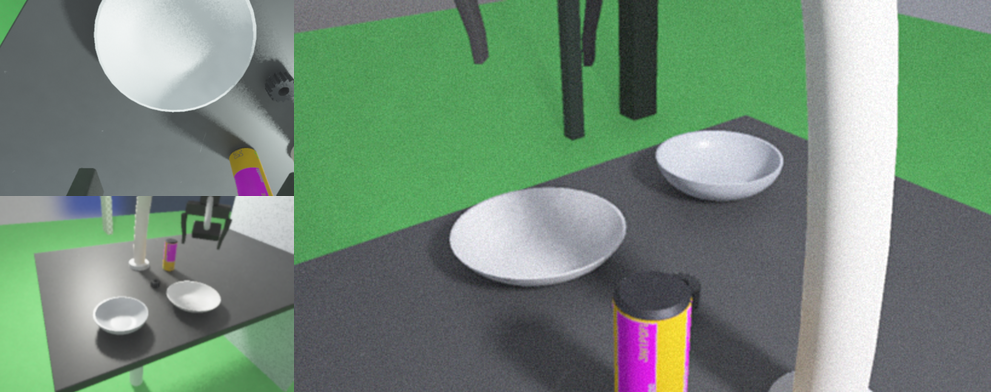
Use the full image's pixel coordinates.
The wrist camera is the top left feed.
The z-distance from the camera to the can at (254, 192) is 342 millimeters.
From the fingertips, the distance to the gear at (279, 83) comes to 242 millimeters.
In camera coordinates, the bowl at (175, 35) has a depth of 278 millimeters.
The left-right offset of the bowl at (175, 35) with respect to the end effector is 8 millimeters to the left.
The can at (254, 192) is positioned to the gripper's right.
